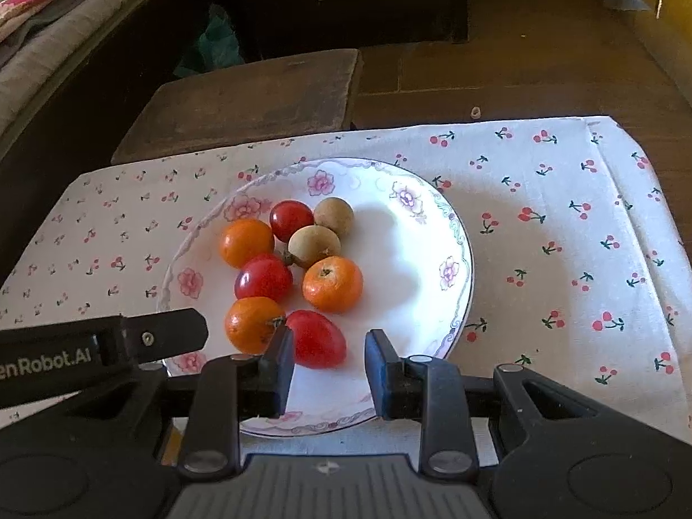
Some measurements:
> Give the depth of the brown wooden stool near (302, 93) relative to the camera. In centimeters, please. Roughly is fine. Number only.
41
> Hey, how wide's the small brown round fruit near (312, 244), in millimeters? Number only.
32
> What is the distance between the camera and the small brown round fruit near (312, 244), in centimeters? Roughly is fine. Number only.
25
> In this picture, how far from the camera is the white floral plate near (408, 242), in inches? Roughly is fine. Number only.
10
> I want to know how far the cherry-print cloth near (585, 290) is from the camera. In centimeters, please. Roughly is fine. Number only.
21
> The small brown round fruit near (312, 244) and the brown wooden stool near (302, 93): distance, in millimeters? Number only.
223
